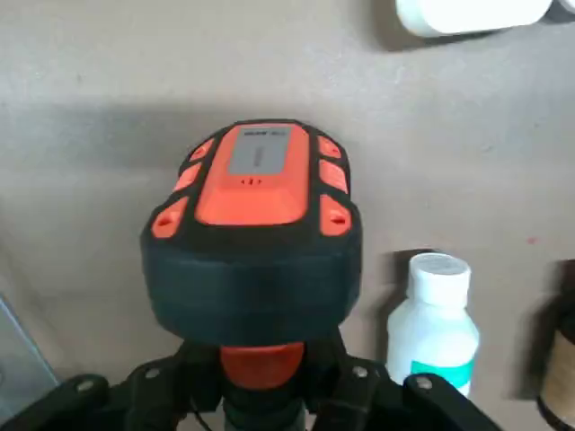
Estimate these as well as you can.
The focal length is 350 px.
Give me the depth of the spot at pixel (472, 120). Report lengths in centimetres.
17.3 centimetres.
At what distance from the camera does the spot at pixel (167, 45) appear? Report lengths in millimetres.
158 millimetres.
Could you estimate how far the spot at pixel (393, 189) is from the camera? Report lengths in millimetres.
183 millimetres.
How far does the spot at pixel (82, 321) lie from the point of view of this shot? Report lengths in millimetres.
203 millimetres.
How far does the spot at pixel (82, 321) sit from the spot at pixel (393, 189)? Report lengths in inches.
7.6 inches.
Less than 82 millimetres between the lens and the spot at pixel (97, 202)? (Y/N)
N.
